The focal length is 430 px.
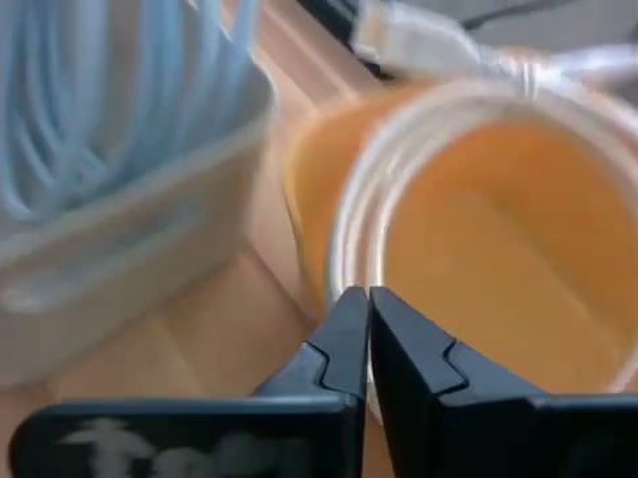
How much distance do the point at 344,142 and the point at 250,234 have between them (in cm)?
7.6

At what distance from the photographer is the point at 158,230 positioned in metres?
0.14

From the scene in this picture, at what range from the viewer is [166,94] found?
0.494 ft

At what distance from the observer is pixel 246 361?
0.18m

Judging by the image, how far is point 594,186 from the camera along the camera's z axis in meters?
0.18

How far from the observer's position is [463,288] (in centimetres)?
20.4

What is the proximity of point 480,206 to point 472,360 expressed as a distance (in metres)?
0.17

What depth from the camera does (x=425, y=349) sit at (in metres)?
0.07

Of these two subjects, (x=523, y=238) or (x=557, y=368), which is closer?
(x=557, y=368)

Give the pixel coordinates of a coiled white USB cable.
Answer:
[511, 174]

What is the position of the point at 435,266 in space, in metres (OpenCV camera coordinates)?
(0.057, 0.013, 0.208)

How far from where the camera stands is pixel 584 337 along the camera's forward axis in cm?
19.8

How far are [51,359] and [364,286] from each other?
4.52 inches

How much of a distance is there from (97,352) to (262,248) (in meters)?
0.08

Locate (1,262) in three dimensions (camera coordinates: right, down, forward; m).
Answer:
(-0.078, 0.006, 0.108)

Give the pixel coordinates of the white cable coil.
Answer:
(344, 259)

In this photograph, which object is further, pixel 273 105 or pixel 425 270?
pixel 425 270

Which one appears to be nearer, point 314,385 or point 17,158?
point 314,385

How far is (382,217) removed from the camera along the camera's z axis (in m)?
0.14
